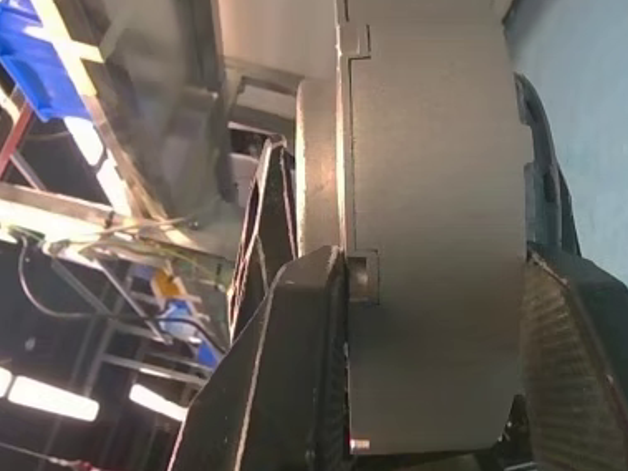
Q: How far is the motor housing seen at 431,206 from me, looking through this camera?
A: 3.6 in
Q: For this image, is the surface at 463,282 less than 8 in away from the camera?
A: yep
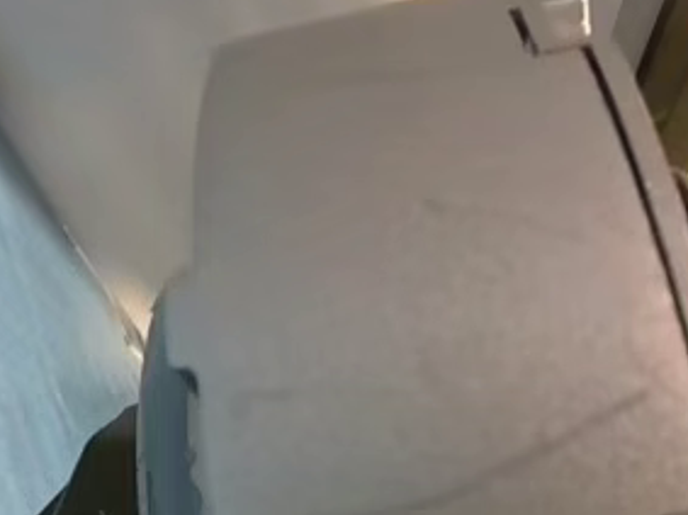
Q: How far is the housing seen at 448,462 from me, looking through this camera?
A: 2.4 in
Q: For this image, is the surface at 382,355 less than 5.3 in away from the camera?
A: yep
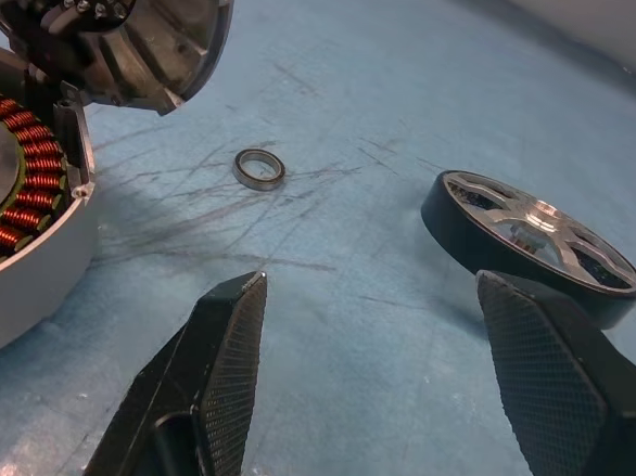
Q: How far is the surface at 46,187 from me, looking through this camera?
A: 4.0 in
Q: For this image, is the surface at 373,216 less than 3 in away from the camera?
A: nope
